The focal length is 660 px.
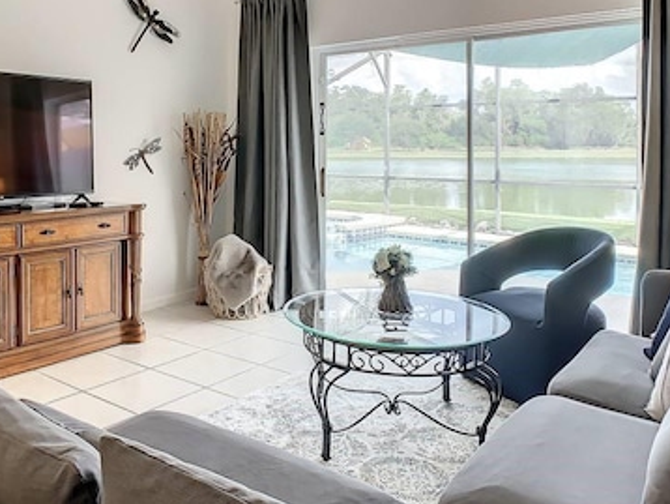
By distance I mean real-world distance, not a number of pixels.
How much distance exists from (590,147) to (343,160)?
1846 mm

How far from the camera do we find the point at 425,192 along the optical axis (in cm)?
485

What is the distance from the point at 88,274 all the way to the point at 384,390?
1.95 metres

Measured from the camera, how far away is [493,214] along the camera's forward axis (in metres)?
4.56

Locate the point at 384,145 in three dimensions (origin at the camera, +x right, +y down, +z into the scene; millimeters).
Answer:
(369, -823, 5037)

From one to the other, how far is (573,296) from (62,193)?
2968 millimetres

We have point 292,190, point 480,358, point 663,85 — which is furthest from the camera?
point 292,190

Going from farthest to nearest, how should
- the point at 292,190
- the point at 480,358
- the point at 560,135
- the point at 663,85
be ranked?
the point at 292,190 > the point at 560,135 > the point at 663,85 > the point at 480,358

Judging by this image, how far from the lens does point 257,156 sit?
205 inches

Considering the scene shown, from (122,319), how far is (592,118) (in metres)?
3.22

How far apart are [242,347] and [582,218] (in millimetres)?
2281

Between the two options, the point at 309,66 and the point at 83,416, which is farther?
the point at 309,66

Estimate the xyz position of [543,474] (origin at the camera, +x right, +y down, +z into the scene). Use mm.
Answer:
(511, 546, 1794)

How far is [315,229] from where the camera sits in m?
5.25

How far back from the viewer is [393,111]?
494 centimetres

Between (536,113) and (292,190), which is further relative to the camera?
(292,190)

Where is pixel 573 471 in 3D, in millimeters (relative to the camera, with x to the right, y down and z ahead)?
(595, 545, 1832)

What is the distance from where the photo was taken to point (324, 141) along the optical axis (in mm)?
5245

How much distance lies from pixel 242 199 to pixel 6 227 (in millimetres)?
2126

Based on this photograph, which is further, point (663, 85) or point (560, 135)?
point (560, 135)

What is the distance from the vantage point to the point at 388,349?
8.50 ft

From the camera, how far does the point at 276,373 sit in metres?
3.84

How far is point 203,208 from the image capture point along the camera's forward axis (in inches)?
209
